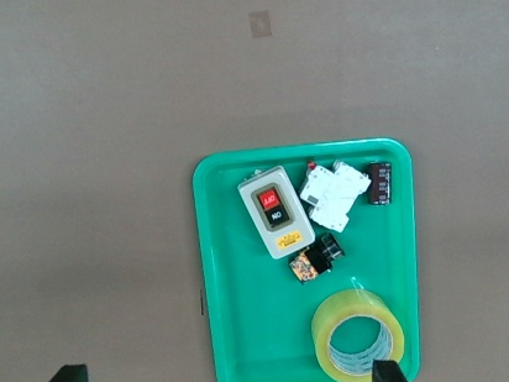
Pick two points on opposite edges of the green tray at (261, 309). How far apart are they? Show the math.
Physical span ≈ 27.0 cm
Opposite edges: (204, 282), (415, 262)
Apparent span = √((415 - 204)² + (282 - 262)²) = 212 px
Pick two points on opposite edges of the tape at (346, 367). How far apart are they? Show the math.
Physical span ≈ 10.8 cm
Opposite edges: (319, 362), (388, 310)
Apparent span = √((388 - 319)² + (362 - 310)²) = 86 px
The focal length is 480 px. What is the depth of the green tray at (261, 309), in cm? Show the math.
Distance = focal length × physical span / apparent span = 480 × 27.0 / 212 = 61.1 cm
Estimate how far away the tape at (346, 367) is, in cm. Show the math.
Distance = focal length × physical span / apparent span = 480 × 10.8 / 86 = 60.3 cm
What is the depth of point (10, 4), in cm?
55.8
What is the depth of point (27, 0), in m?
0.557
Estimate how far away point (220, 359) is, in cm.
62.5
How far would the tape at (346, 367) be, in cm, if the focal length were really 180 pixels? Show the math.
Distance = focal length × physical span / apparent span = 180 × 10.8 / 86 = 22.6 cm
